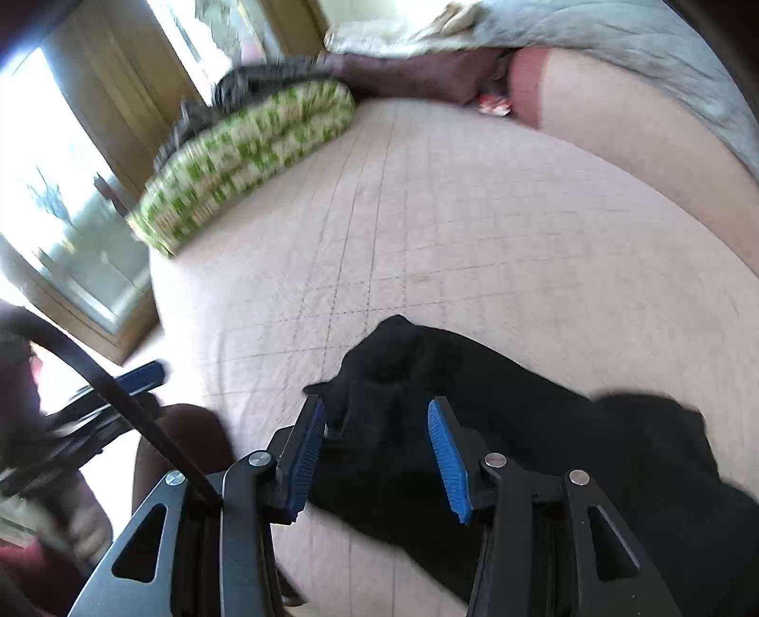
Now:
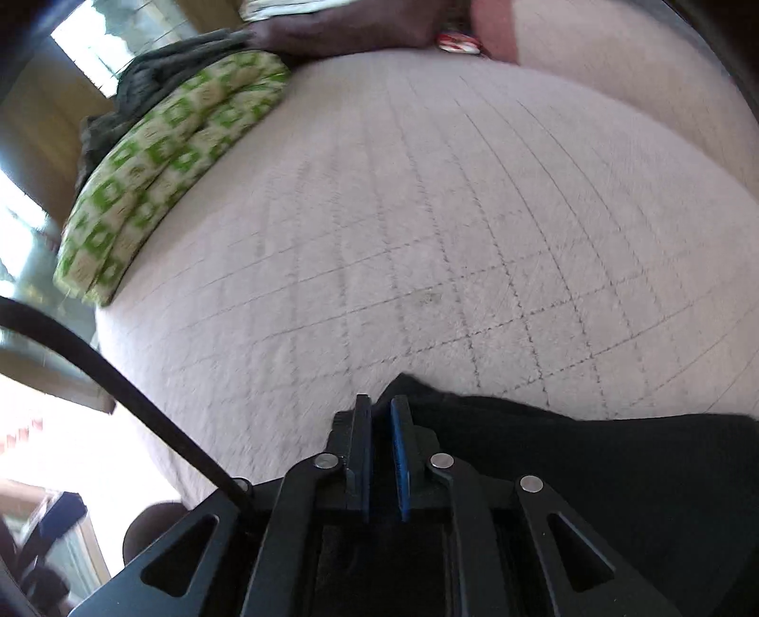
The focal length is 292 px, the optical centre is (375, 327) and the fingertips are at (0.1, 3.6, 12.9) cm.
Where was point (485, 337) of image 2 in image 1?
[453, 305]
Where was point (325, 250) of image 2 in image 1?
[364, 244]
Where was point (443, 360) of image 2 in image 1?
[423, 311]
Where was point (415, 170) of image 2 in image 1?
[433, 203]
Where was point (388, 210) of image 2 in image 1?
[410, 227]
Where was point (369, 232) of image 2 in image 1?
[394, 238]
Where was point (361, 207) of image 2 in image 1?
[393, 221]
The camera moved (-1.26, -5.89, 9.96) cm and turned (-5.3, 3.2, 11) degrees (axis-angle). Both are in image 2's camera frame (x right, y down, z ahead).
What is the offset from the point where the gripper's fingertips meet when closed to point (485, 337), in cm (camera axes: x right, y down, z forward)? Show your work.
Same point in image 1: (453, 305)
Lens distortion: small
Without the rotation = (453, 305) rotated by (5.3, -3.2, -11) degrees = (429, 265)
Shift in y = 265 - 337 = -72 px
Pixels from centre = 265 - 327 = -62 px
Depth = (focal length * move down - pixels from centre * move ahead) / shift = (292 * (-5.89) - (-62) * 9.96) / (-72) = (-1719.88 - (-617.52)) / (-72) = -1102.36 / (-72) = 15.3 cm
Right of the camera ~ 6.1 cm
Down from the camera ~ 0.5 cm
Offset = (right, down, depth) - fingertips = (6.1, 0.5, 15.3) - (0.1, 3.6, 12.9) = (6.0, -3.1, 2.4) cm
If I closed now, would that point be between the fingertips? no
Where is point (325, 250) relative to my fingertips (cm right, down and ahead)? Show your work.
Same point in image 1: (364, 244)
Lens distortion: small
Without the rotation = (364, 244) rotated by (5.3, -3.2, -11) degrees = (328, 219)
Shift in y = 219 - 250 = -31 px
Pixels from centre = 219 - 327 = -108 px
Depth = (focal length * move down - pixels from centre * move ahead) / shift = (292 * (-5.89) - (-108) * 9.96) / (-31) = (-1719.88 - (-1075.68)) / (-31) = -644.2 / (-31) = 20.8 cm
Right of the camera ~ -3.6 cm
Down from the camera ~ -5.7 cm
Offset = (right, down, depth) - fingertips = (-3.6, -5.7, 20.8) - (0.1, 3.6, 12.9) = (-3.7, -9.3, 7.9) cm
If I closed now, would that point be between the fingertips? no
